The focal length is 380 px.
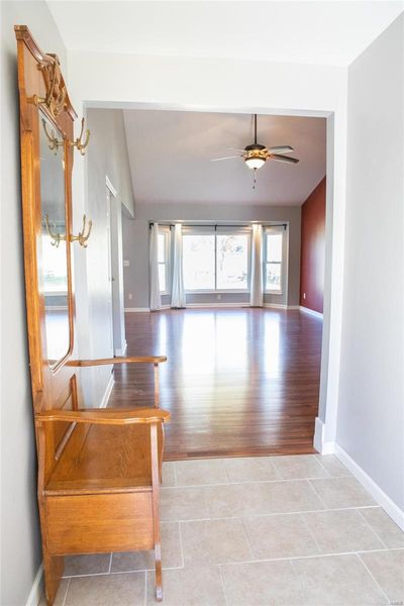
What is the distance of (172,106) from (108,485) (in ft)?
6.40

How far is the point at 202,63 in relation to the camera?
2107mm

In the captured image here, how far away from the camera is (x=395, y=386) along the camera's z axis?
1834 mm

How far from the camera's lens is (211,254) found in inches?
384

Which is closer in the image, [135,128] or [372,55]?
[372,55]

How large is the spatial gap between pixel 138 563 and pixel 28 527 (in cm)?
52

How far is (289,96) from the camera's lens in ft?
7.20

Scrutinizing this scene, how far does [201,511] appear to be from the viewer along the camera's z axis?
1906 millimetres

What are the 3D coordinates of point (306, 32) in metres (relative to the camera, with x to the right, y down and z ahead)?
(0.53, -1.38, 1.92)

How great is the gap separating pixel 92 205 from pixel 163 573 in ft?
7.57

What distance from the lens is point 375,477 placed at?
2.02m

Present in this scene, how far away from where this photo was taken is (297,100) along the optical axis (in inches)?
86.7

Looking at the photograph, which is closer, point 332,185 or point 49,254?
point 49,254

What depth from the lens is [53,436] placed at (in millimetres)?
1466

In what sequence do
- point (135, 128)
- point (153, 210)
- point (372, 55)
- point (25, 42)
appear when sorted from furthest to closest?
point (153, 210) > point (135, 128) > point (372, 55) > point (25, 42)

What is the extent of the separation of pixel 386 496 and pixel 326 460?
1.66 ft

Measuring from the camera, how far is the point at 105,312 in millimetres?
3580

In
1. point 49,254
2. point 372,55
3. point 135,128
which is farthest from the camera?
point 135,128

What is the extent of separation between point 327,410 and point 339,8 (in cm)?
219

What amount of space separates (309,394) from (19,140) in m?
3.13

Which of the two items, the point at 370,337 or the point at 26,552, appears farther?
the point at 370,337

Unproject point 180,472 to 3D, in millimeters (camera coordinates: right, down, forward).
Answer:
(-130, 1015, 2262)

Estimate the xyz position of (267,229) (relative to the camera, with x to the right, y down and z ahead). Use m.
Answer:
(1.65, -1.85, 9.55)
